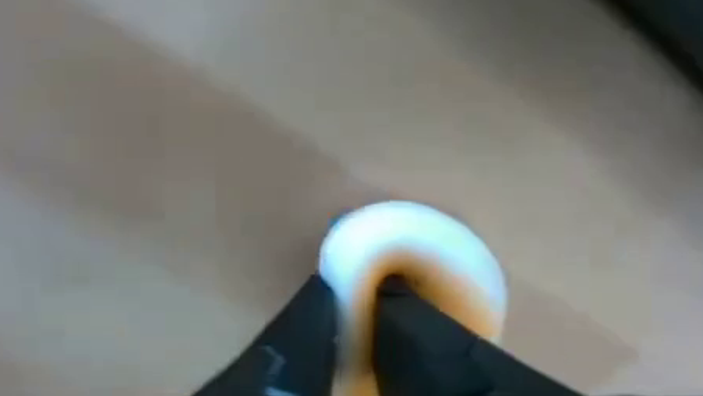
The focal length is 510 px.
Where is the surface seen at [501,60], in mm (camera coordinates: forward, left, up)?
(108, -31, 28)

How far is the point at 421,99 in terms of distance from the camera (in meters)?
0.11

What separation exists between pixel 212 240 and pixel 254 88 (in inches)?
1.45

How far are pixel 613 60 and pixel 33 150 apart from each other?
0.12 metres

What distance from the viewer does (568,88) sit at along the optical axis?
0.11m

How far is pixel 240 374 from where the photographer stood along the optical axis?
6.2cm

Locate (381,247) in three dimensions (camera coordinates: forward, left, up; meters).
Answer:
(0.106, -0.006, -0.010)

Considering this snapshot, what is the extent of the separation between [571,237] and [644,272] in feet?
0.08

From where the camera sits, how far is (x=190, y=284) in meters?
0.12

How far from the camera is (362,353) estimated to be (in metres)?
0.10

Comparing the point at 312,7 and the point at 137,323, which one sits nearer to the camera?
the point at 312,7

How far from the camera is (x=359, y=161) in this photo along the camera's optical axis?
113 mm

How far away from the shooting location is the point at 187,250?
11.6 centimetres

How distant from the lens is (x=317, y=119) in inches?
4.24

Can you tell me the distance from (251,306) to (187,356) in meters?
0.02

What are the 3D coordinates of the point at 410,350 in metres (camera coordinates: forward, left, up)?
(0.077, -0.009, -0.023)

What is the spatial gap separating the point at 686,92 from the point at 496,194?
0.05 meters

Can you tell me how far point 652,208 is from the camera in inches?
5.10

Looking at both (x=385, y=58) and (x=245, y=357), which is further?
(x=385, y=58)

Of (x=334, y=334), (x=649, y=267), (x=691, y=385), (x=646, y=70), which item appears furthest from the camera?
(x=691, y=385)

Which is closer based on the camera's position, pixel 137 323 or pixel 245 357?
pixel 245 357

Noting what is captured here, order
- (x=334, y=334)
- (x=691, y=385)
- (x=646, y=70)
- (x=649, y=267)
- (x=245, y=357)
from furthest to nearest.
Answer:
(x=691, y=385)
(x=649, y=267)
(x=646, y=70)
(x=334, y=334)
(x=245, y=357)

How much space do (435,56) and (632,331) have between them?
99 millimetres
